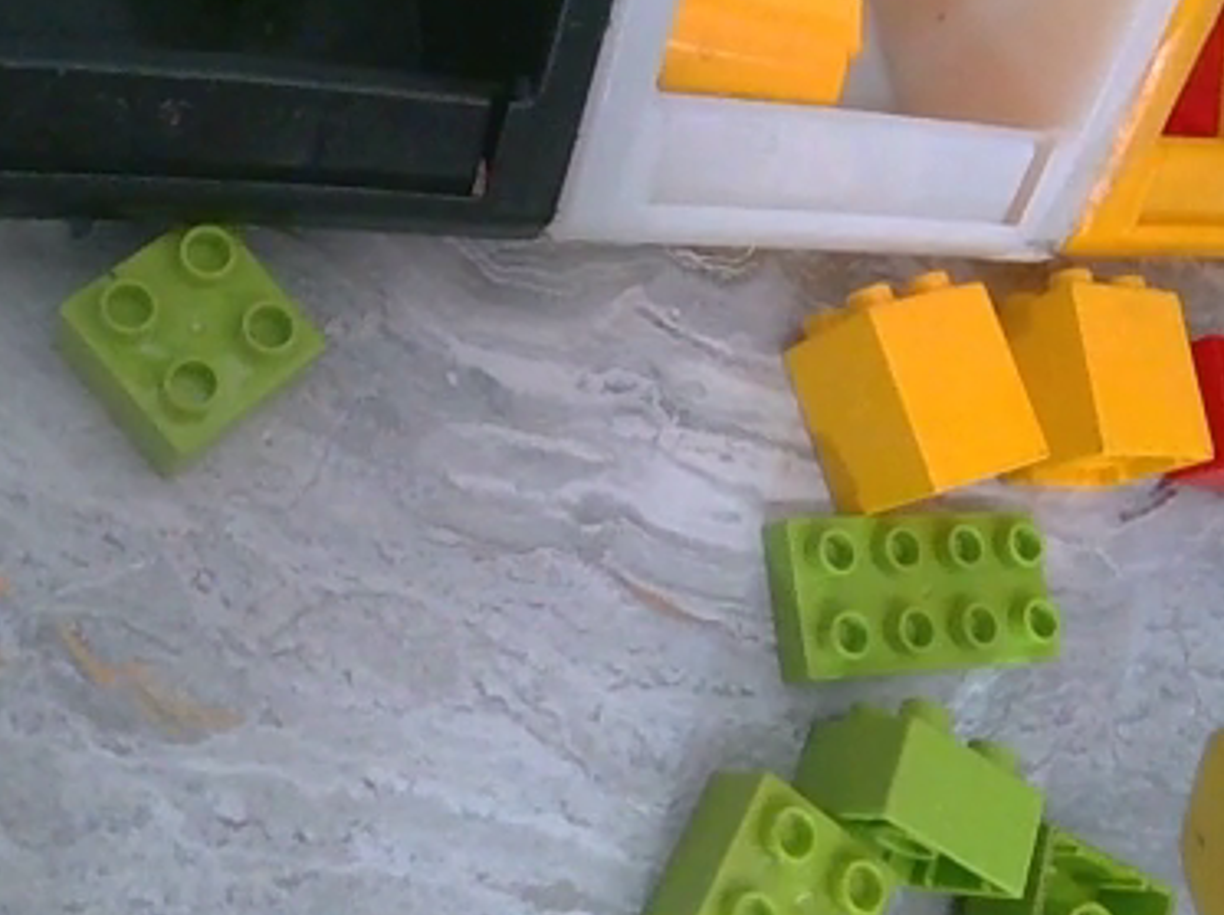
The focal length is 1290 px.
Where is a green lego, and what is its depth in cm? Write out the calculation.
Position in the image: (185, 339)
Endpoints: (104, 401), (264, 271)
Size in the image = √((264 − 104)² + (401 − 271)²) = 206 px
Real size ≈ 3.4 cm
Depth = focal length × real size ÷ size in the image = 1290 × 3.4 ÷ 206 = 21.3 cm
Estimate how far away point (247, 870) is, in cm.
20.6
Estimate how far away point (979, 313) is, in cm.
26.3
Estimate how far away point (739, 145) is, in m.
0.24
